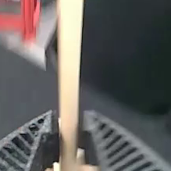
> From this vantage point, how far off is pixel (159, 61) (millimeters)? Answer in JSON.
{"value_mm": 719}
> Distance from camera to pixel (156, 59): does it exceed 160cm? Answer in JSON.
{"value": false}
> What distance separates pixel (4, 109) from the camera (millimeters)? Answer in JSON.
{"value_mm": 422}
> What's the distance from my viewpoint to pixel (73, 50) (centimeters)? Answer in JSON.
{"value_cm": 10.9}
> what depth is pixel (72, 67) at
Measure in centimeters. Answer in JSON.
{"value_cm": 11.2}
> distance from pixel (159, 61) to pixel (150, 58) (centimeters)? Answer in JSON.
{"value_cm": 1.8}
